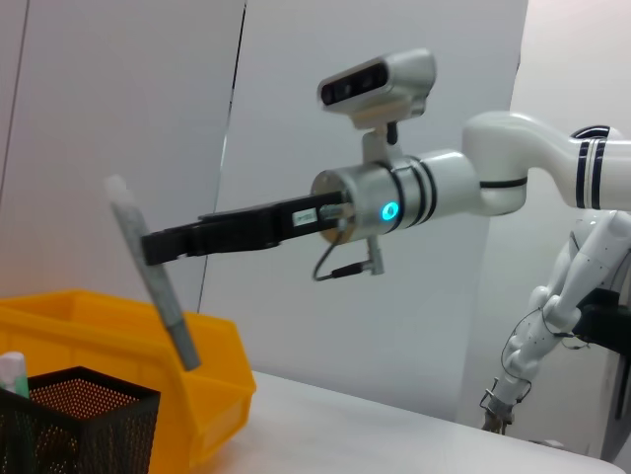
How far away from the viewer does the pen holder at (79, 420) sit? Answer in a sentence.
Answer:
In this image, the depth of the pen holder at (79, 420) is roughly 332 millimeters.
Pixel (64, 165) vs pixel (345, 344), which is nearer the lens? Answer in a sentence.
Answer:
Checking pixel (64, 165) against pixel (345, 344), the one with less depth is pixel (64, 165).
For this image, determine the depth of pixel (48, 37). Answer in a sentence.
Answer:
The distance between the lens and pixel (48, 37) is 552 millimeters.
